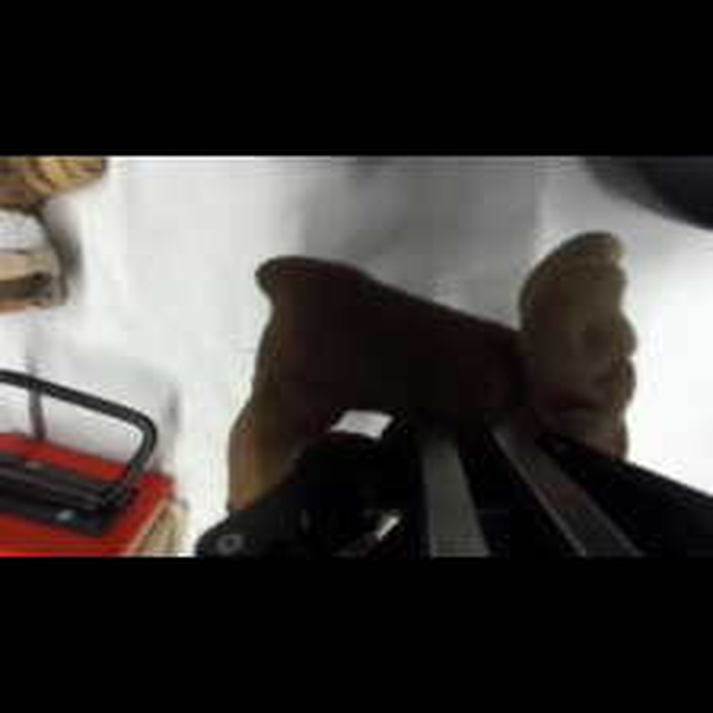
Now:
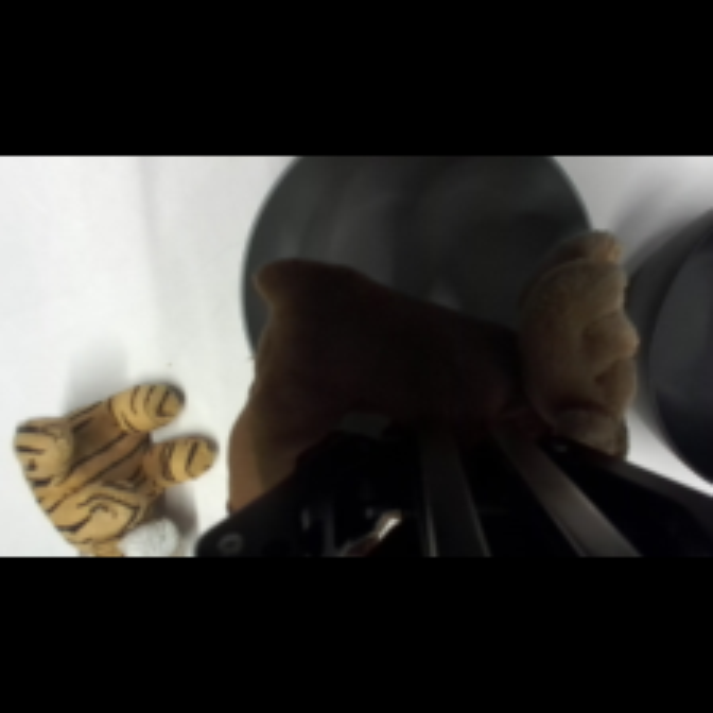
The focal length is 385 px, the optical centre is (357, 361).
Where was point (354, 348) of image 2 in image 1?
moved
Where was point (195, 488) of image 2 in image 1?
[81, 213]
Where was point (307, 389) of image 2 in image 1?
moved
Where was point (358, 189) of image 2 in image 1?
out of view
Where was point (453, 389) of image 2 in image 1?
moved
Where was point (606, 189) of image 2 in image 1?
out of view
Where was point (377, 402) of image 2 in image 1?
moved
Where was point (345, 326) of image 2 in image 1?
moved
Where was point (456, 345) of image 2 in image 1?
moved
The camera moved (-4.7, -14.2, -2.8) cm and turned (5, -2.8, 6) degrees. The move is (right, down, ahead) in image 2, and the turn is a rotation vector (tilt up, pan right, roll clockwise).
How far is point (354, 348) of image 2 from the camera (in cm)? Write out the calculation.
In image 1: it moved, so can't triangulate
Depth ≈ 13.2 cm
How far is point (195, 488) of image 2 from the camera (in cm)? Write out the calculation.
In image 1: (81, 213)
Lens distortion: small
Without the rotation = (81, 213) rotated by (-5, 2.8, -6) degrees = (104, 281)
Parallax in y = 281 − 488 = -207 px
Pixels from centre = 281 − 361 = -80 px
Depth = (focal length × move down − pixels from centre × move ahead) / parallax = (385 × (-14.2) − (-80) × (-2.8)) / (-207) = (-5467 − 224) / (-207) = -5691 / (-207) = 27.5 cm
